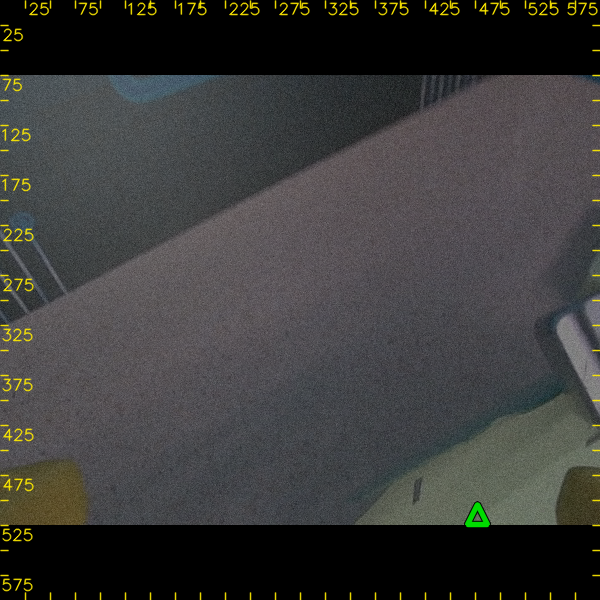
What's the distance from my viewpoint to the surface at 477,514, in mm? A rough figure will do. The depth is 287 mm.
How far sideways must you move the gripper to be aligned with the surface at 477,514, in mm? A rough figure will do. For the surface at 477,514: 93 mm to the right.
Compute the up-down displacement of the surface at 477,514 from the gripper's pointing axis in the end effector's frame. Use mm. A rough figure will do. Looks like 164 mm down.
